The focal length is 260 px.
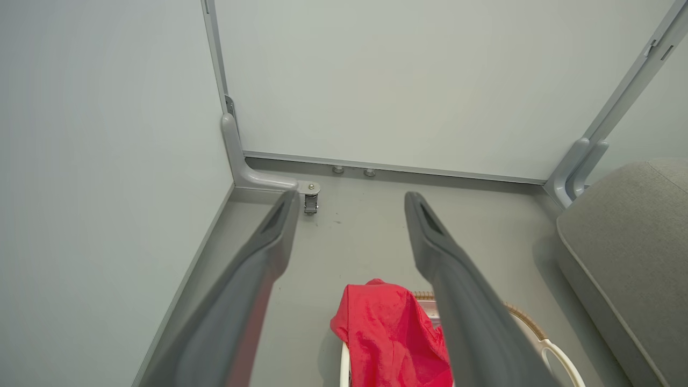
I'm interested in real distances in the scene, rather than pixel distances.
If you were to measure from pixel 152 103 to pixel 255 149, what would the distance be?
0.413 meters

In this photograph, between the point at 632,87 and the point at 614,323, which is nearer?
the point at 614,323

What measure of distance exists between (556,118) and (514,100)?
142 millimetres

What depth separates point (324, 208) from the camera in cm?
72.3

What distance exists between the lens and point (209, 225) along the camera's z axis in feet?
1.726

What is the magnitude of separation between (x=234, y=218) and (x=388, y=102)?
0.484m

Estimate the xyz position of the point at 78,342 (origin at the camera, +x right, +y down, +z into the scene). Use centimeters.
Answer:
(-26.2, 15.7, 24.0)

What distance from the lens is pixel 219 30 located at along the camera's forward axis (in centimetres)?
54.1

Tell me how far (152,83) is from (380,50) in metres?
0.439

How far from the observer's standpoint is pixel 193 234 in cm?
46.3

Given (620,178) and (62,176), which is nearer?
(62,176)

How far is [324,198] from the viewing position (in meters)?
0.752

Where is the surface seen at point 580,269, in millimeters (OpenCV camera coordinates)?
(490, 177, 525)

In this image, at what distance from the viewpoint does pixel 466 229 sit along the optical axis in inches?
28.37

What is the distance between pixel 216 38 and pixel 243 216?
16.07 inches

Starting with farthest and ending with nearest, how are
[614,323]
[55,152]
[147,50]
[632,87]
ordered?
1. [632,87]
2. [614,323]
3. [147,50]
4. [55,152]

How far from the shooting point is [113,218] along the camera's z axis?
10.95 inches

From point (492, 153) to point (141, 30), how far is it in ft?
2.652

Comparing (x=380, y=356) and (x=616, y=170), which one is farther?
(x=616, y=170)

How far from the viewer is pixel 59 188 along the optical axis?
213mm

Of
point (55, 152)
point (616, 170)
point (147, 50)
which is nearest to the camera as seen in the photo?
point (55, 152)

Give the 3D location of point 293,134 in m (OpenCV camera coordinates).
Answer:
(-0.136, -0.135, 0.707)

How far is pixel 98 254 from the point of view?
0.260m
